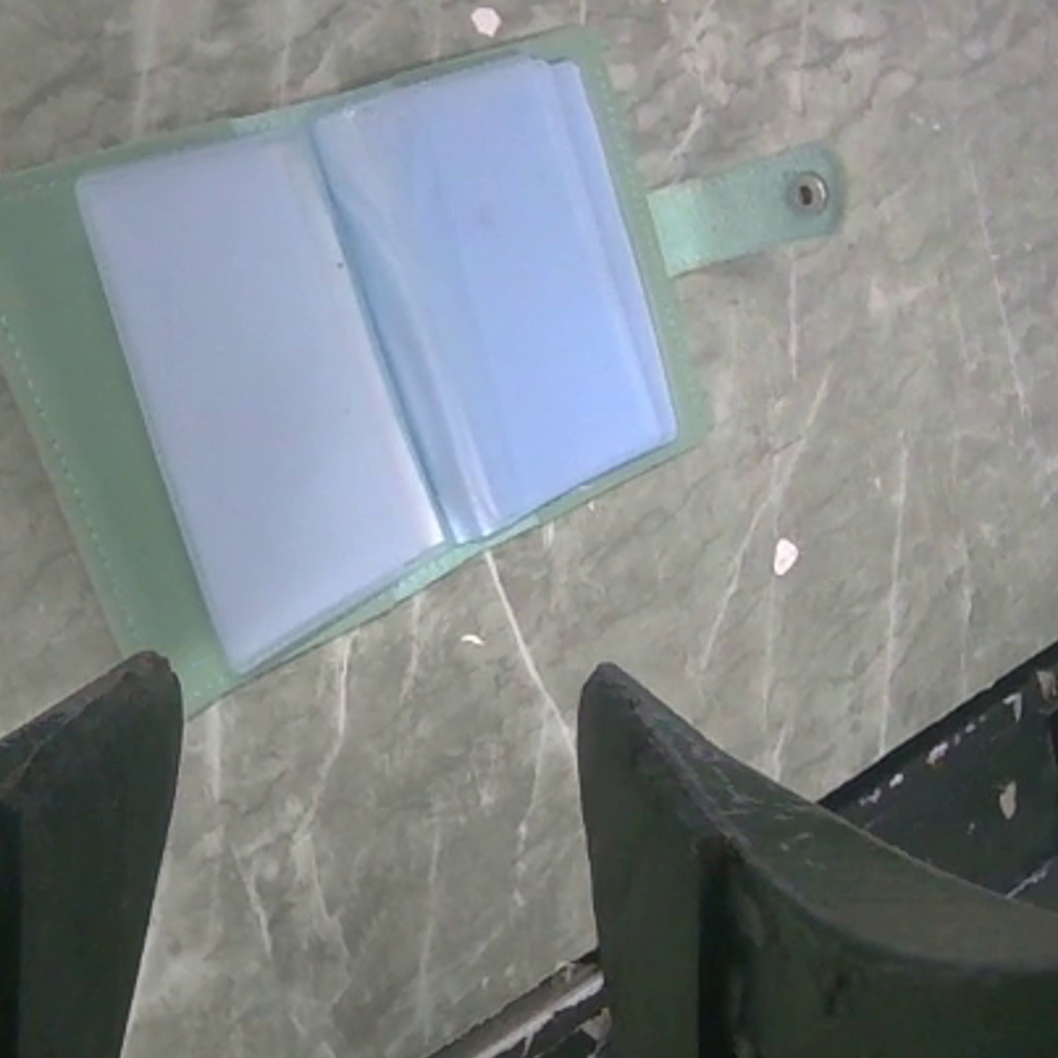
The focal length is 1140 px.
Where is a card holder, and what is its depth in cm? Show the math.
Pixel: (363, 355)
Edge pixels: (266, 117), (439, 577)
Span in pixels = sqrt((439 - 266)^2 + (577 - 117)^2) = 491 px
Actual span ≈ 10.2 cm
Distance = focal length * actual span / span in pixels = 1140 * 10.2 / 491 = 23.7 cm
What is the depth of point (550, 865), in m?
0.280
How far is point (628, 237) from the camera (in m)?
0.275
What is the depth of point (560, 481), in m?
0.262
